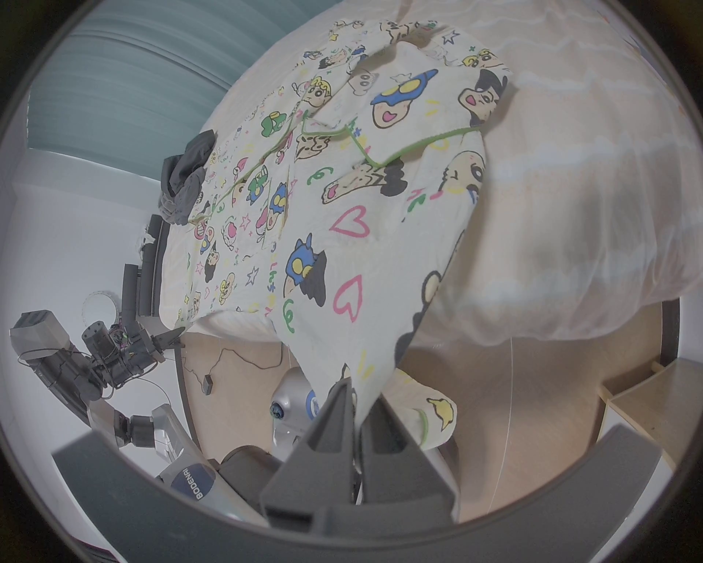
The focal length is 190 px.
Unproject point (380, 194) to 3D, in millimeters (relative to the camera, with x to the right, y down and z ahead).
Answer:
(18, -51, 105)

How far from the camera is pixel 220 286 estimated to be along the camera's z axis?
23.6 centimetres

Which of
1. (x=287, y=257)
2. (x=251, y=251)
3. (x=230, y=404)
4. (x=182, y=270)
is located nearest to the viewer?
(x=287, y=257)

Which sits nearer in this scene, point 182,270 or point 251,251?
point 251,251

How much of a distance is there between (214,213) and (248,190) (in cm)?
12.3

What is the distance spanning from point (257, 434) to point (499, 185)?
4.691 feet

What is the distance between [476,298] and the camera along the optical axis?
0.341 feet

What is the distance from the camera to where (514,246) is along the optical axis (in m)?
0.088

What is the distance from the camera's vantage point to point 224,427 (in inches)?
44.25

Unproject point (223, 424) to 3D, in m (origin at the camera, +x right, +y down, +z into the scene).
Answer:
(-1.051, 1.175, 1.138)

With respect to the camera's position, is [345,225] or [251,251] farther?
[251,251]

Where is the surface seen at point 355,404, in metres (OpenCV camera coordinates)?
(0.002, 0.048, 0.067)

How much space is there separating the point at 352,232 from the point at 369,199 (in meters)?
0.023

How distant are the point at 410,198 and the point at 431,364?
0.511 m

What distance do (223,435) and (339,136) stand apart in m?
2.052

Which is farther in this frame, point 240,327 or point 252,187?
point 240,327

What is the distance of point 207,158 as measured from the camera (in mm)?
492

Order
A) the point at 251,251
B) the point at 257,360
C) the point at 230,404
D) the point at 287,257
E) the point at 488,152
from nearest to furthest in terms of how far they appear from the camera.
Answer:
1. the point at 488,152
2. the point at 287,257
3. the point at 251,251
4. the point at 257,360
5. the point at 230,404

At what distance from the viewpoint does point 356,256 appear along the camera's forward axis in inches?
3.95

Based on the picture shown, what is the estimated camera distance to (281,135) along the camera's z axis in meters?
0.200

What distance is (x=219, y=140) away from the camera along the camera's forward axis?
471mm

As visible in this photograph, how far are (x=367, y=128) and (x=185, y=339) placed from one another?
2.572 metres

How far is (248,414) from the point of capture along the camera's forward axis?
93.4cm
